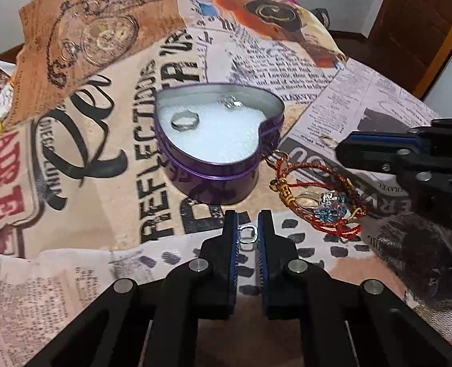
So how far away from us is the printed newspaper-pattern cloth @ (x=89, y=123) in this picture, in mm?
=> 217 mm
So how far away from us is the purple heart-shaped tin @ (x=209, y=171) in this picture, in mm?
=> 136 mm
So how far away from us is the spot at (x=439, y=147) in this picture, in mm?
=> 108 mm
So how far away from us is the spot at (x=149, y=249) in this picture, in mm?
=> 135 mm
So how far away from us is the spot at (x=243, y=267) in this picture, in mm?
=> 129 mm
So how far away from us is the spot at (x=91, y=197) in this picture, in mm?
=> 167 mm
